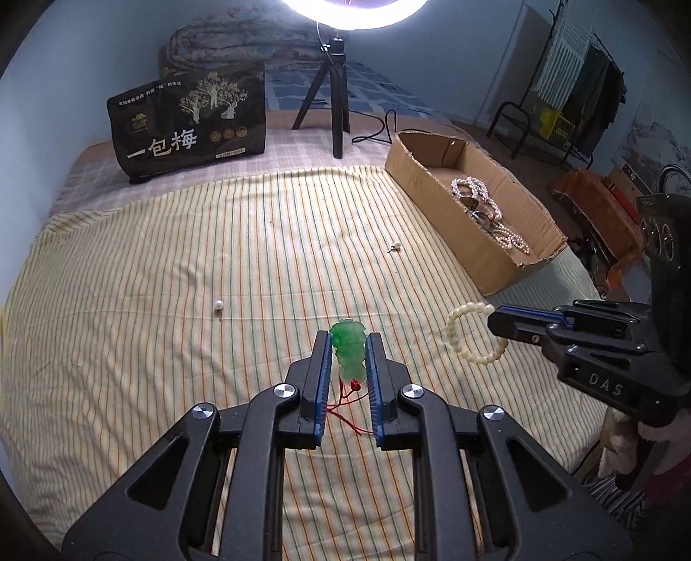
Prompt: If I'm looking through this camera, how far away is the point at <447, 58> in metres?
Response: about 1.336 meters

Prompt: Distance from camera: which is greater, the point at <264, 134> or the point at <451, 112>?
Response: the point at <451, 112>

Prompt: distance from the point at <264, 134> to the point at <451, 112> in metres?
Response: about 2.019 meters

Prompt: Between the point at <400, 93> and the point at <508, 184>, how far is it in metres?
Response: about 0.744 meters

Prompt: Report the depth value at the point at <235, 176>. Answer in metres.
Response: about 0.330 meters

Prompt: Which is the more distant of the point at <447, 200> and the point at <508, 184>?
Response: the point at <508, 184>

